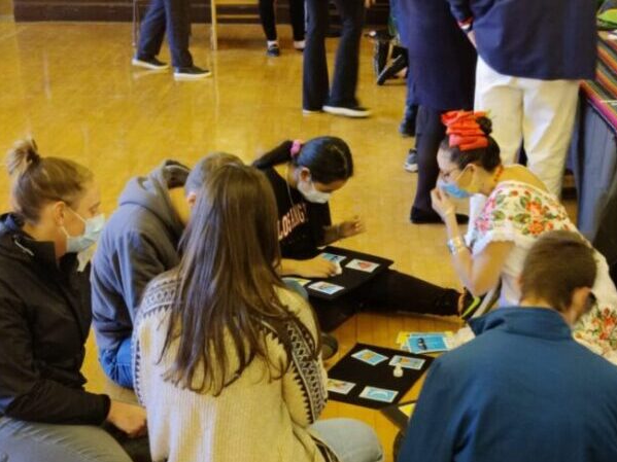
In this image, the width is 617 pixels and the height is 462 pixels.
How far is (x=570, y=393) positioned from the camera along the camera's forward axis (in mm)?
1691

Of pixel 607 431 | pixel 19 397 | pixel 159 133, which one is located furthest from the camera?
pixel 159 133

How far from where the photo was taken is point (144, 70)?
7.20 m

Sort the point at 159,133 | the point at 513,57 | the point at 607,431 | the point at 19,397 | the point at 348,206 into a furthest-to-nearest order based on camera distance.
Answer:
the point at 159,133 > the point at 348,206 > the point at 513,57 > the point at 19,397 > the point at 607,431

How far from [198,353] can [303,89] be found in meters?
4.28

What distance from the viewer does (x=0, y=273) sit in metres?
2.20

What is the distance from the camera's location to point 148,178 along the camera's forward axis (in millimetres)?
2854

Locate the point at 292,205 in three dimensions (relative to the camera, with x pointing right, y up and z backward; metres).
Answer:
(-0.05, 0.09, -3.31)

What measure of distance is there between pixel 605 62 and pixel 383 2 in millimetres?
4685

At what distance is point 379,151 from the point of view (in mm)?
5353

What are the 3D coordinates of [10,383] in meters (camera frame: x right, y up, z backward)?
(-0.65, -0.33, -2.20)

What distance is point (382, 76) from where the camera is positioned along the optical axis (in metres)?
6.75

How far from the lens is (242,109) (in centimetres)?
616

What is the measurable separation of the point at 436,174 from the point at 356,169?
84cm

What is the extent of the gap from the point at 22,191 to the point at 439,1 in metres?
2.28

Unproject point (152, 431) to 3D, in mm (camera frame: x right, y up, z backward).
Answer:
(-312, -403, -2012)

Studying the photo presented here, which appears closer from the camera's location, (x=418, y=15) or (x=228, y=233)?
(x=228, y=233)

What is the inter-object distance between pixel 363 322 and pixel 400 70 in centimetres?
364

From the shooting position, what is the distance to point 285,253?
3.46 m

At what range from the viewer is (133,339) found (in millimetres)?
2032

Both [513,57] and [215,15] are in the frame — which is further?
[215,15]

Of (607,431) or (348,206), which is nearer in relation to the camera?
(607,431)

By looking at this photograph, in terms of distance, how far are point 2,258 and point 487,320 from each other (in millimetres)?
1084
